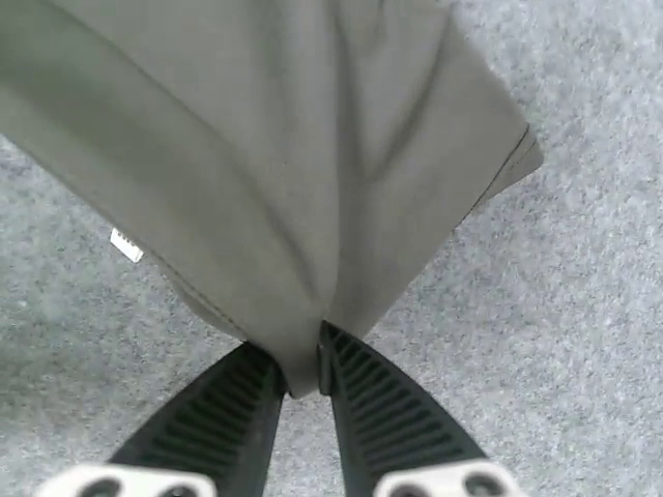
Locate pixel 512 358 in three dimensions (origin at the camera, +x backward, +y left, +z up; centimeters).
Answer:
(-26.3, -9.6, -6.2)

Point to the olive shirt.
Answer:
(281, 155)

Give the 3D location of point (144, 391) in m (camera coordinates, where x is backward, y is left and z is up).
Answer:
(-0.216, 0.091, -0.066)

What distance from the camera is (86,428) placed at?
215 millimetres

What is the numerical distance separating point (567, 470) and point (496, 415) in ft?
0.26

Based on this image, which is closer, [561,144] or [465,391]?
[561,144]

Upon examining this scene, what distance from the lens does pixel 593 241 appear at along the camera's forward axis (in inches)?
9.80

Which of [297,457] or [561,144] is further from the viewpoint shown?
[297,457]

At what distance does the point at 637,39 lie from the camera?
0.21m

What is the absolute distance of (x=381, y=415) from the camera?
9.3cm

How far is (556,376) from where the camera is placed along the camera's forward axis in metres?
0.28

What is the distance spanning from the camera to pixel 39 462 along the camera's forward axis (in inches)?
8.43

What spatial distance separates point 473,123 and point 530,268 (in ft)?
0.29

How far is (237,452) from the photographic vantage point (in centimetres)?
8.5

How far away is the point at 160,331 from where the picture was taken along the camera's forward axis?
20.7cm

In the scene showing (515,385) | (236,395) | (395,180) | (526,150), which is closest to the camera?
(236,395)

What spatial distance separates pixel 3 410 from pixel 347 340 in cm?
17.3

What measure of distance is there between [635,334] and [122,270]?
28.4 centimetres
